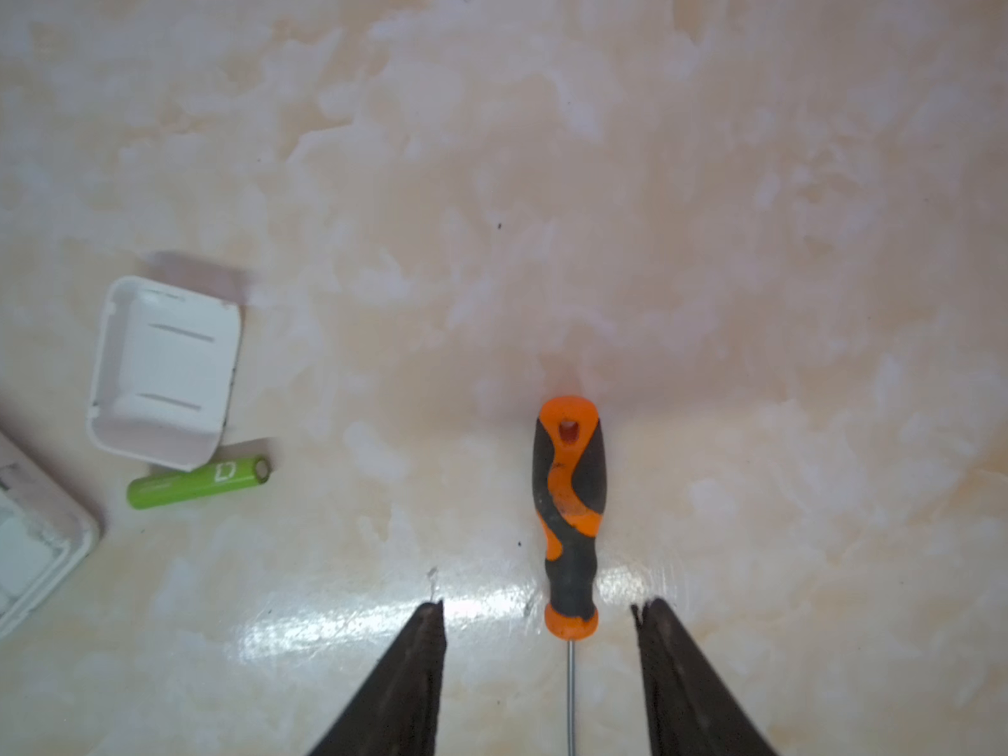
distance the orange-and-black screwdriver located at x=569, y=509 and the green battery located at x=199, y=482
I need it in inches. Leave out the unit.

4.9

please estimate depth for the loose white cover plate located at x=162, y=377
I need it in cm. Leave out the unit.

14.5

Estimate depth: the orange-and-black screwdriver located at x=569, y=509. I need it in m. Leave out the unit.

0.138

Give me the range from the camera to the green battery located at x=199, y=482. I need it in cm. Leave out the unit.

14.5

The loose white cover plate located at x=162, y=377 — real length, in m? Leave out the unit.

0.056

